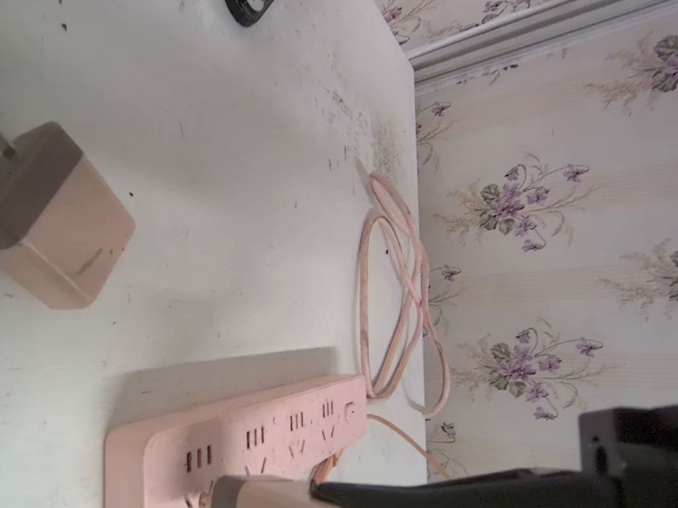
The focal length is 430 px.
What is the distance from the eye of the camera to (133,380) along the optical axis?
17.0 cm

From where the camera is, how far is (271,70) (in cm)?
31.0

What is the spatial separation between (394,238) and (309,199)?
0.17m

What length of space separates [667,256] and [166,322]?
633 millimetres

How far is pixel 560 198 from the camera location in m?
0.68

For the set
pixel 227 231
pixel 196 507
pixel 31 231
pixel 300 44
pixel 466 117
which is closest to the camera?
pixel 31 231

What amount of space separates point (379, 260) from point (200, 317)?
29.8 centimetres

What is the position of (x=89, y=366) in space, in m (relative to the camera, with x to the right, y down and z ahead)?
(-0.098, 0.041, 0.151)

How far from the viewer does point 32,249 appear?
0.362 feet

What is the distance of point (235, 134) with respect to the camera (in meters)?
0.26

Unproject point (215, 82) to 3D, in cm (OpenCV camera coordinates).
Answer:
(-7.2, -9.1, 24.7)

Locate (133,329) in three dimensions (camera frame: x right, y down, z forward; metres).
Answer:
(-0.089, 0.031, 0.173)

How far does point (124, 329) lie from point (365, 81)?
15.49 inches

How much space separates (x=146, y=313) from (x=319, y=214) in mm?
199

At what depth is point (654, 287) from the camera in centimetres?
63.6

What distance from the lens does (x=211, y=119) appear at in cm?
24.0

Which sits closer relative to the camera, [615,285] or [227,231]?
[227,231]

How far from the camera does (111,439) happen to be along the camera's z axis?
0.496 ft

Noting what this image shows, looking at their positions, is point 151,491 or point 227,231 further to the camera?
point 227,231

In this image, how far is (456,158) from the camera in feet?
2.41

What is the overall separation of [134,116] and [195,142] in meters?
0.04

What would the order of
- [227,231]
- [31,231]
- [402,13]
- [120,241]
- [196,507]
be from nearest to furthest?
[31,231]
[120,241]
[196,507]
[227,231]
[402,13]

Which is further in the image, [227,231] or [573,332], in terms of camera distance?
[573,332]
